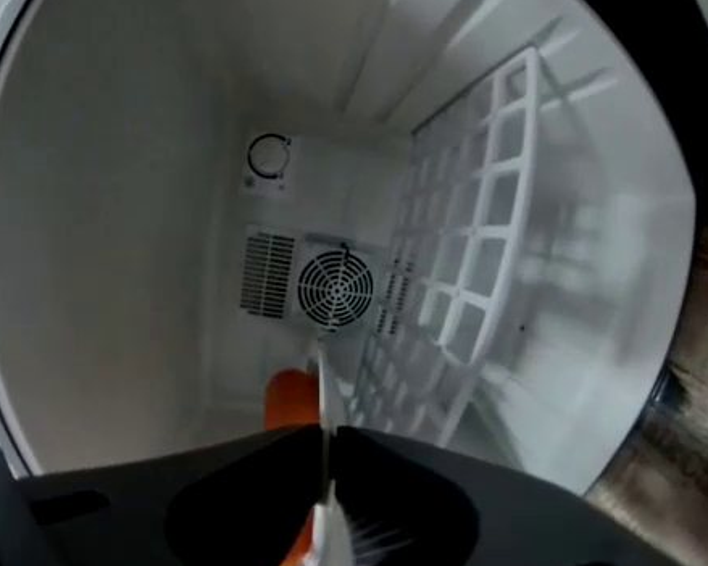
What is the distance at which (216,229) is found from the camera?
216 millimetres

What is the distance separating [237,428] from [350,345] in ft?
0.532

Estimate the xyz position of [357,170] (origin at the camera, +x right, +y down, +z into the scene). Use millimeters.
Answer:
(4, -111, 231)

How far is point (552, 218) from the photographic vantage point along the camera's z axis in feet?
0.651

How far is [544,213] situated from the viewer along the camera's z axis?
206 mm

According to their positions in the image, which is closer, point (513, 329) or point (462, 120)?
point (462, 120)

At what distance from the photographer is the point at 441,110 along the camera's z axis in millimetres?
176

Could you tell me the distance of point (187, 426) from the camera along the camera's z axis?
0.198 m

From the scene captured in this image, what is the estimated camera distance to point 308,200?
229 mm

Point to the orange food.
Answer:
[287, 399]

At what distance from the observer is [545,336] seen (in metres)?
0.222

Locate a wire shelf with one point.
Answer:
(478, 274)

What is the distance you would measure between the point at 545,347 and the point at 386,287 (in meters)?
0.186

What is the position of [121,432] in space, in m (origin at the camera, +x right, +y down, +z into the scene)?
(-0.158, 0.101, 0.105)

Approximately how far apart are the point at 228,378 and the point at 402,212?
0.854 feet

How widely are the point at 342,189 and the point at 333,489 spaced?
0.235 m

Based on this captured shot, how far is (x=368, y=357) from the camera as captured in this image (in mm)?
240
